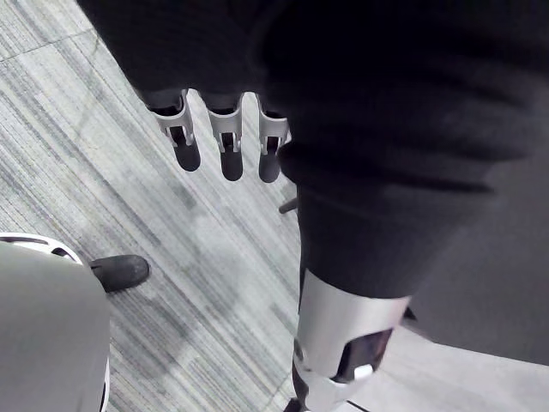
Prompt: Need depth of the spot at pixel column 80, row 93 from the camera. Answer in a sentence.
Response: It's roughly 55.3 cm from the lens.

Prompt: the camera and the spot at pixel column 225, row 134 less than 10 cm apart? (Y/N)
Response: N.

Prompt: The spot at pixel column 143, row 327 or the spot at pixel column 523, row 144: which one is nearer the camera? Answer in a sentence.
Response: The spot at pixel column 523, row 144 is nearer the lens.

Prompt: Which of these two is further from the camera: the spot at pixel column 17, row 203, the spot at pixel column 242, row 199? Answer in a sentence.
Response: The spot at pixel column 242, row 199 lies farther out.

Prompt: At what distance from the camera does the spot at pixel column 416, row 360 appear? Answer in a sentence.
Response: I'd estimate 61.2 cm.

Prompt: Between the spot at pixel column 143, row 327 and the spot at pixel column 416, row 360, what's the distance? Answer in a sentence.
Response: They're about 62.3 cm apart.

